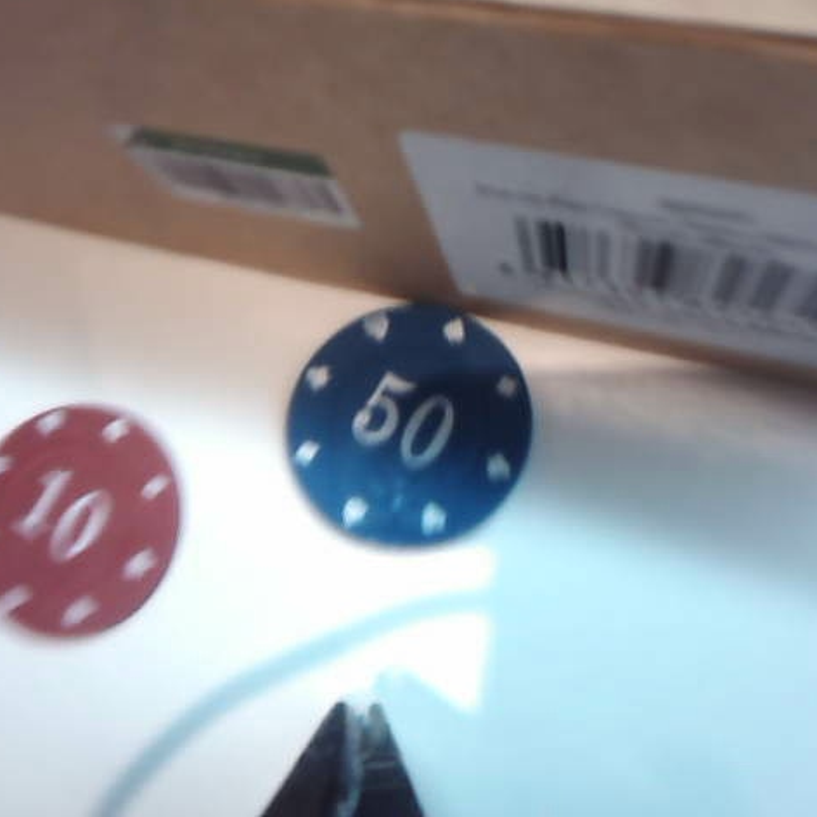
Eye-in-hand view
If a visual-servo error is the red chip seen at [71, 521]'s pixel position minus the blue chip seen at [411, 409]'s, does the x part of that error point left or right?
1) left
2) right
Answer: 1)
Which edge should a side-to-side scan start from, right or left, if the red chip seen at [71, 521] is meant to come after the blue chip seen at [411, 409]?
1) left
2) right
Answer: 2)
